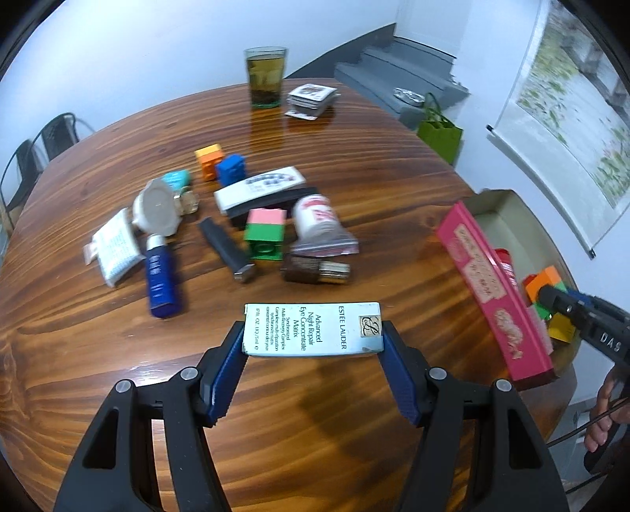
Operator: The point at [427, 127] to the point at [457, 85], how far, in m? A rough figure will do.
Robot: Roughly 0.50 m.
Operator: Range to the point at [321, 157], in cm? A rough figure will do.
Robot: Depth: 33 cm.
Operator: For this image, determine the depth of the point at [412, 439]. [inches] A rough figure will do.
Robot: It's roughly 6 in from the lens.
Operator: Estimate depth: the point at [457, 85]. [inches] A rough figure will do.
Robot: It's 36 in away.
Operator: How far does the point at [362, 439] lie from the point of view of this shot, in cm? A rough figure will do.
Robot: Maybe 15 cm.
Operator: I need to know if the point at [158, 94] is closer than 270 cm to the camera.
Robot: yes
